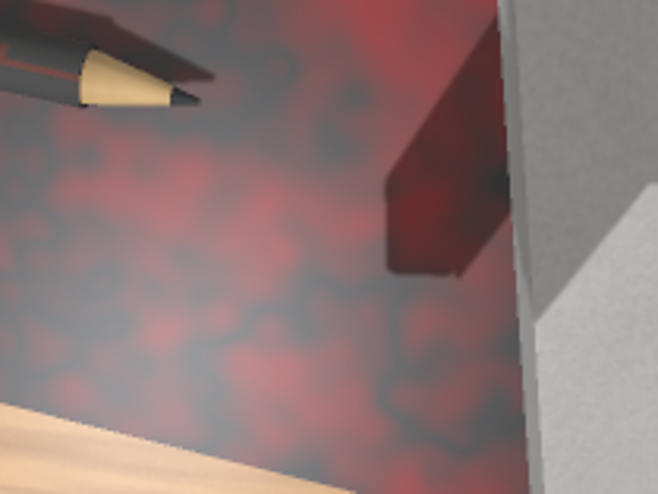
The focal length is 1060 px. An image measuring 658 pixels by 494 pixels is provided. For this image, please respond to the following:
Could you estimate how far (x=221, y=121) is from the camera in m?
0.130

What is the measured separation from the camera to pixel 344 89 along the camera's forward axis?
12.8cm

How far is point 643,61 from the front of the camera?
87 mm

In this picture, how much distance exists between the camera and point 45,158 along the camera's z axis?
13.4 centimetres

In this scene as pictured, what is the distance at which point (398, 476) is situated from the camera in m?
0.145

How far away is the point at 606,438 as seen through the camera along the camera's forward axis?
0.100 m

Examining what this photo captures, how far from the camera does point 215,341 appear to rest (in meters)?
0.141

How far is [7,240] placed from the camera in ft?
0.455
